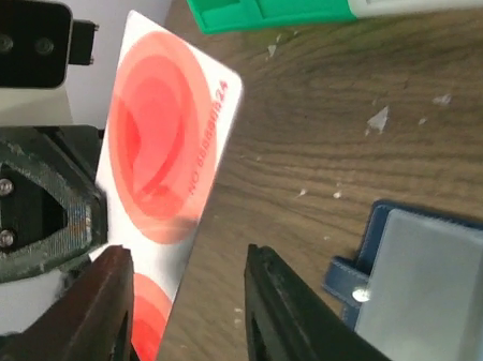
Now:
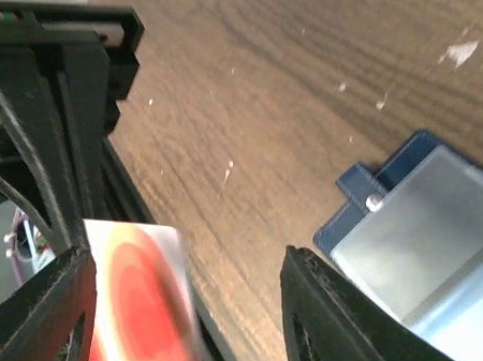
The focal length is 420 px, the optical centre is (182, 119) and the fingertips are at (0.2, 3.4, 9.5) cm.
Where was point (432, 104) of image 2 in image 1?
[376, 174]
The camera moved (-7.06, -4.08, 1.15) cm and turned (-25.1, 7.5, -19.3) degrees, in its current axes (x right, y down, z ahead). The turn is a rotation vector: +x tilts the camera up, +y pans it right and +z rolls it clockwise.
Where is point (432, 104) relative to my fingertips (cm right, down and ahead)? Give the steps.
Same point in image 1: (376, 174)
Lens distortion: small
Without the rotation = (376, 174) rotated by (25.1, -7.5, 19.3) degrees = (317, 42)
Disparity in x = 317 - 432 = -115 px
Pixels from centre = 317 - 182 = 135 px
Depth = (focal length * move right - pixels from centre * move ahead) / disparity = (420 * (-7.06) - 135 * 1.15) / (-115) = (-2965.2 - 155.25) / (-115) = -3120.45 / (-115) = 27.1 cm
Right of the camera ~ 16.3 cm
Down from the camera ~ -1.0 cm
Offset = (right, down, depth) - fingertips = (16.3, -1.0, 27.1) - (0.2, 3.4, 9.5) = (16.1, -4.4, 17.6) cm
Is that point where the fingertips would close? no
